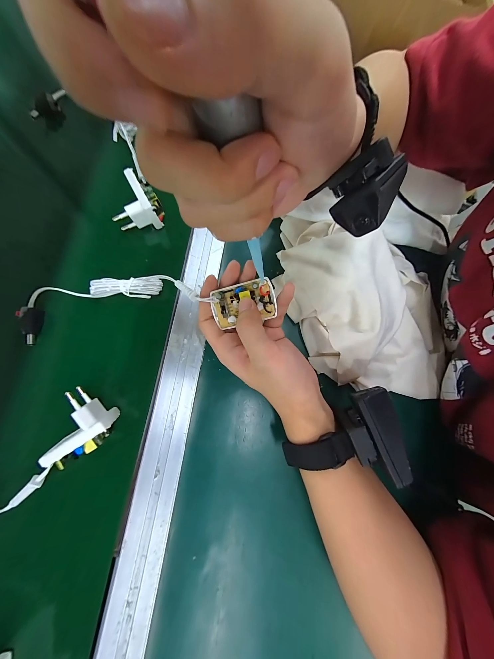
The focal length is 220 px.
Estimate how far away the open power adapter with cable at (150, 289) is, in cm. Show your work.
Edges: (17, 316), (275, 297)
True span ≈ 25.9 cm
Apparent span = sqrt((275 - 17)^2 + (316 - 297)^2) = 259 px
Distance from the camera = focal length * true span / apparent span = 220 * 25.9 / 259 = 22.0 cm
